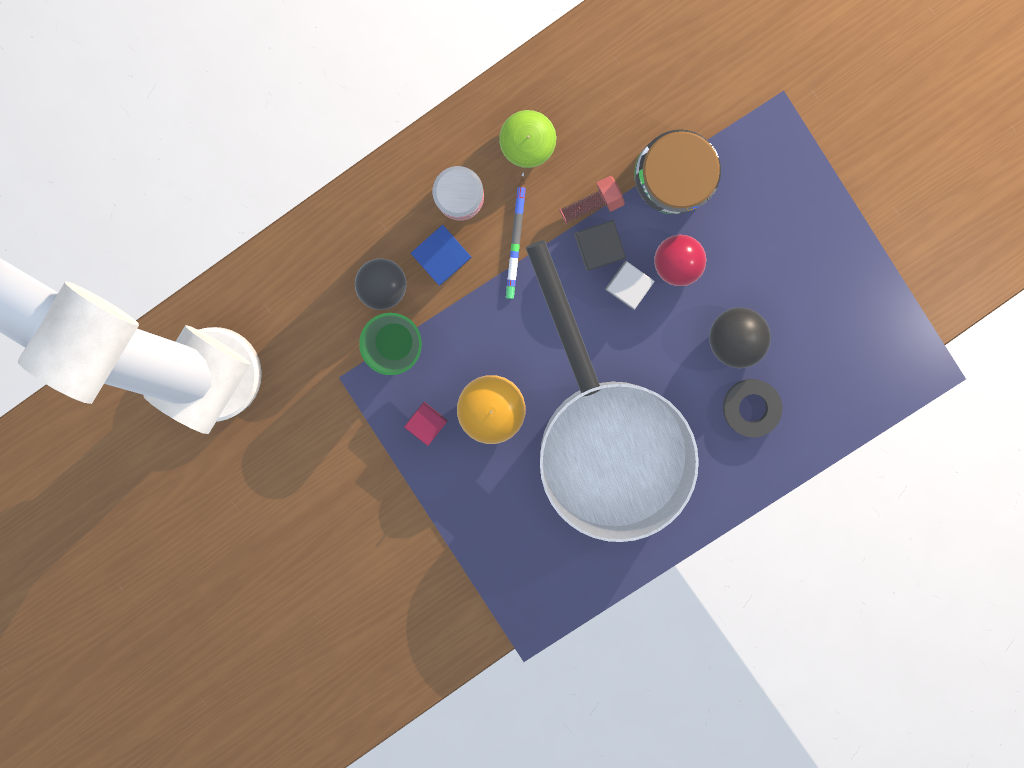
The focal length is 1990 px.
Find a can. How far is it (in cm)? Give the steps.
Pixel: (458, 193)
Edges: (458, 166), (458, 220)
Size in pixels = 220 - 166 = 54 px
True size ~ 5.6 cm
Depth = focal length * true size / size in pixels = 1990 * 5.6 / 54 = 206.4 cm
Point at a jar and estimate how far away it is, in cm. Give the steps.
Pixel: (677, 172)
Edges: (647, 203), (708, 141)
Size in pixels = sqrt((708 - 647)**2 + (203 - 141)**2) = 87 px
True size ~ 9.2 cm
Depth = focal length * true size / size in pixels = 1990 * 9.2 / 87 = 210.4 cm
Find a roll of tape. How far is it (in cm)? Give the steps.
Pixel: (768, 416)
Edges: (723, 408), (781, 408)
Size in pixels = 781 - 723 = 58 px
True size ~ 6.4 cm
Depth = focal length * true size / size in pixels = 1990 * 6.4 / 58 = 219.6 cm
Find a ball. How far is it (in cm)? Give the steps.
Pixel: (380, 284)
Edges: (362, 266), (398, 302)
Size in pixels = sqrt((398 - 362)**2 + (302 - 266)**2) = 51 px
True size ~ 5.5 cm
Depth = focal length * true size / size in pixels = 1990 * 5.5 / 51 = 214.6 cm
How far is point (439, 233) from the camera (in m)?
2.168
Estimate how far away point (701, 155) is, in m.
2.114
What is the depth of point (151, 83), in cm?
284.9
